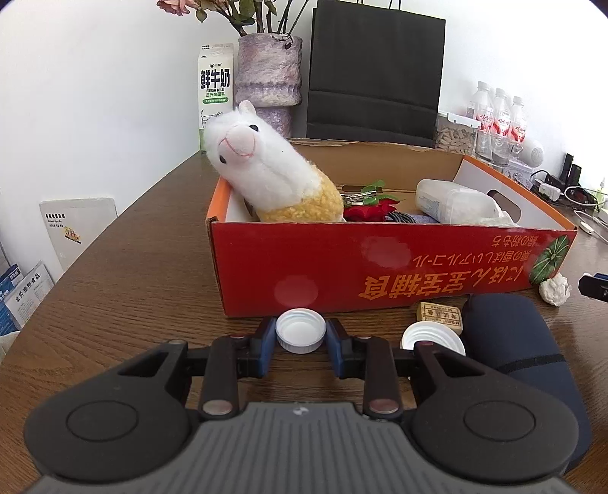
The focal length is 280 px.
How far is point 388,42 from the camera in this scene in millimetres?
405

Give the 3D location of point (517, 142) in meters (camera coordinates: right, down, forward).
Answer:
(0.552, -0.285, 0.528)

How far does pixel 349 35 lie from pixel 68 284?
1.866 ft

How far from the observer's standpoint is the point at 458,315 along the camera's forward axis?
0.566 feet

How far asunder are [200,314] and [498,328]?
0.197m

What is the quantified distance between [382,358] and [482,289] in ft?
0.543

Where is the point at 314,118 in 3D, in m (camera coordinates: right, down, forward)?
(0.023, -0.256, 0.493)

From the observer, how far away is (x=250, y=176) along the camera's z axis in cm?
17.3

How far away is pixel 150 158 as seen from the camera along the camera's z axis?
65.2 cm

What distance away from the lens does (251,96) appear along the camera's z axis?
464 millimetres

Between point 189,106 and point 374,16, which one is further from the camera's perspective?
point 189,106

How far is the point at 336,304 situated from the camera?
0.182 metres

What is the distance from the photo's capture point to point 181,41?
1.594 ft

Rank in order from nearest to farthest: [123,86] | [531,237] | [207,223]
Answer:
[207,223] → [531,237] → [123,86]

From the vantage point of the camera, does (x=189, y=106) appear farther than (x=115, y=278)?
Yes

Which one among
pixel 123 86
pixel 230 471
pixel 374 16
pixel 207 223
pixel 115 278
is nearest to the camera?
pixel 230 471

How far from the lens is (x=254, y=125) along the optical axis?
16.5cm

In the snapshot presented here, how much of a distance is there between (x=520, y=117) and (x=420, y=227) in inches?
27.36

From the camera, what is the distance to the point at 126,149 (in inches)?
25.03

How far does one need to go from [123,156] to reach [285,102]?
0.497 m

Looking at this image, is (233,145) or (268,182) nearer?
(233,145)

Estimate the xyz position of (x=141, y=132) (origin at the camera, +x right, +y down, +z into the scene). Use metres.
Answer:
(-0.422, -0.321, 0.611)

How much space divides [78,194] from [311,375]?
96.8 cm
